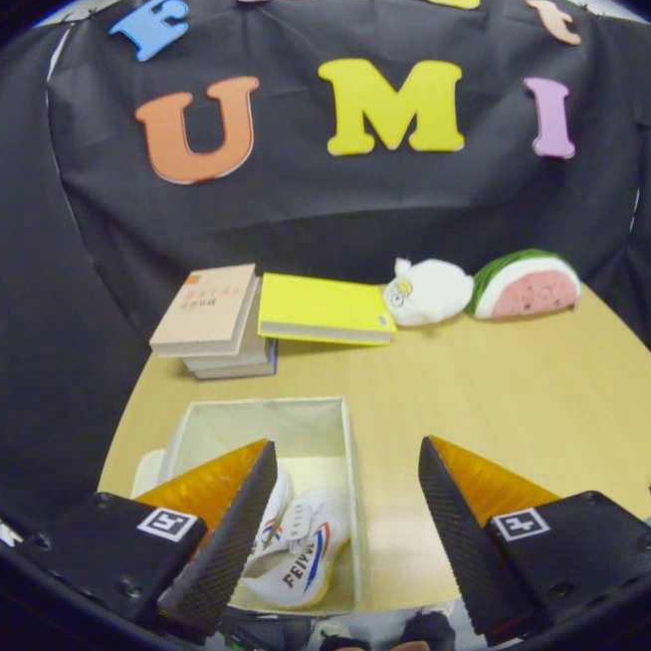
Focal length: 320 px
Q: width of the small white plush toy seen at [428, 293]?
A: 18.2 cm
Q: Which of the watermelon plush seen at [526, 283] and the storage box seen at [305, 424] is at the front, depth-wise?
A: The storage box
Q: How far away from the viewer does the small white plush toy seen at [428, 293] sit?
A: 60.4 cm
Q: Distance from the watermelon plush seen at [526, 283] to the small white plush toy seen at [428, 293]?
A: 20.8 cm
